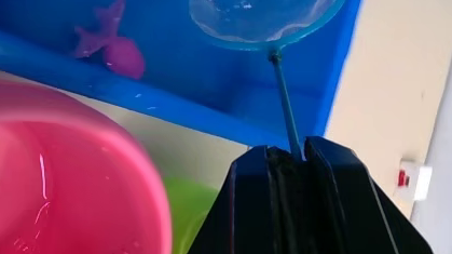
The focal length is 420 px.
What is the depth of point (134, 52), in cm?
20.9
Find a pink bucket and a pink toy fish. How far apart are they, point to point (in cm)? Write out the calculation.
Pink bucket: at (44, 221), depth ≈ 18.5 cm
Pink toy fish: at (124, 58), depth ≈ 20.5 cm
Offset in the image plane ≈ 8.0 cm
Depth offset = 20.5 − 18.5 = 2.0 cm
Straight-line distance = √(offset in the image plane² + depth offset²) = √(8.0² + 2.0²) = 8.2 cm
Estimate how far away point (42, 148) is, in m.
0.18
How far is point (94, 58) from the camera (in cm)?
19.7
